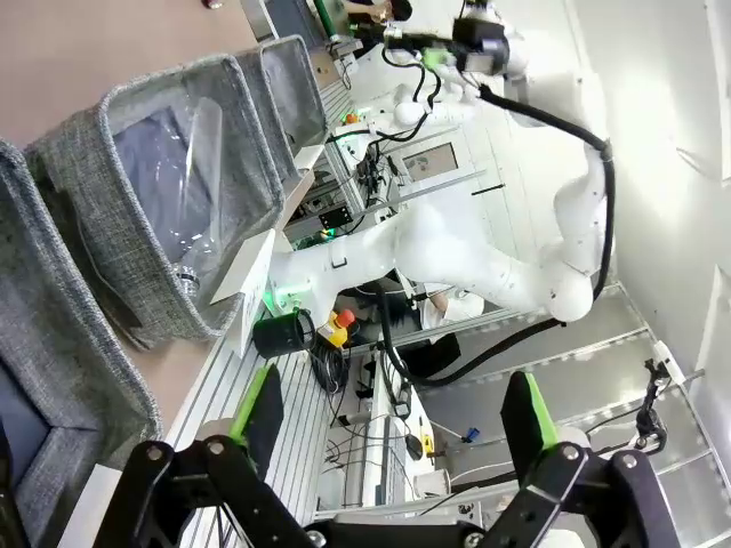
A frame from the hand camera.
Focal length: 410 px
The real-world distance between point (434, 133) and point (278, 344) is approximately 2.04 metres.
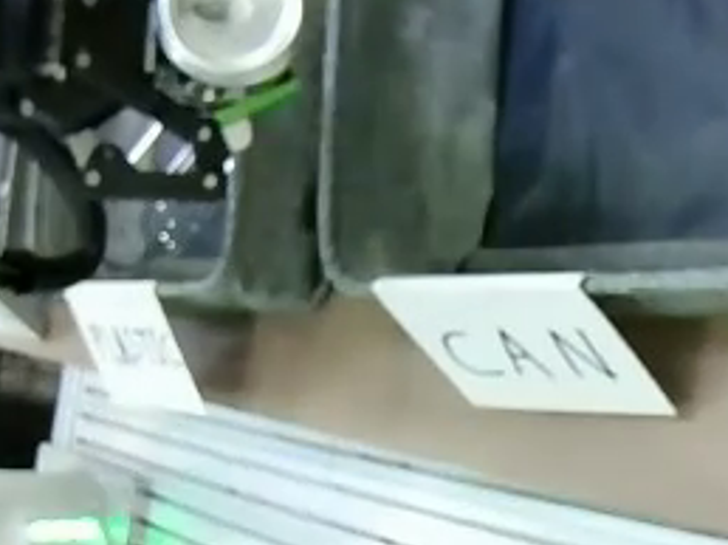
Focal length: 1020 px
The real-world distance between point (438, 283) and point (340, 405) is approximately 0.19 metres.
